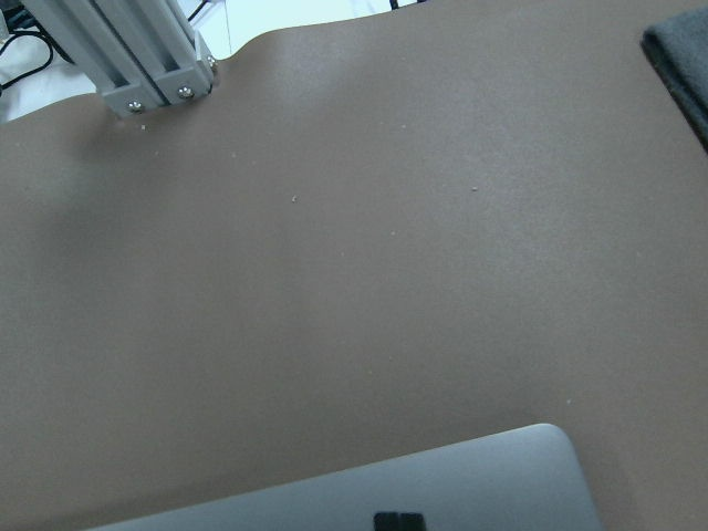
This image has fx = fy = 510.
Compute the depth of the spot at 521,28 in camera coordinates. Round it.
Roughly 30 cm.
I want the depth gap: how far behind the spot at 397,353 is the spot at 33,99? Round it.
27 cm farther.
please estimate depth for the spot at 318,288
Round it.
Somewhere near 26 cm.
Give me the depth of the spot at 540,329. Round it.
The camera is 24 cm from the spot at 540,329.
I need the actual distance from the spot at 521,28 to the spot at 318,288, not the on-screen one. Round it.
About 20 cm, straight-line.
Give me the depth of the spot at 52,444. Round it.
The depth is 26 cm.
